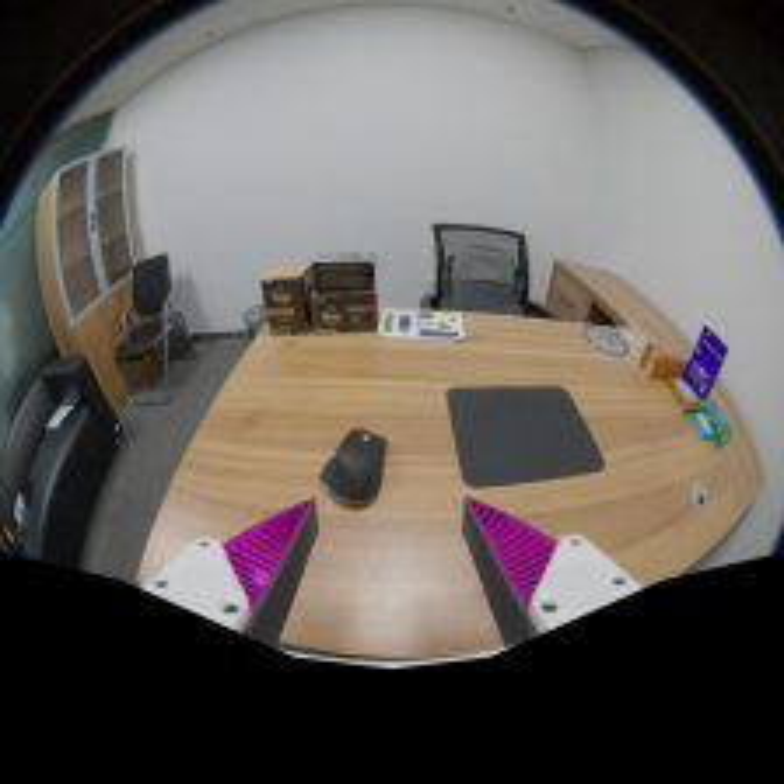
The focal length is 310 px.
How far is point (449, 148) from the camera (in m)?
1.292
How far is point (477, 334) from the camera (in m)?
0.698
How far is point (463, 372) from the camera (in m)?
0.583
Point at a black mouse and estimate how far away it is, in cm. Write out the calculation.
Position in the image: (355, 470)
Endpoints: (335, 455), (379, 477)
Span in pixels = sqrt((379 - 335)^2 + (477 - 455)^2) = 49 px
True span: about 6.1 cm
Depth = focal length * true span / span in pixels = 310 * 6.1 / 49 = 38.6 cm
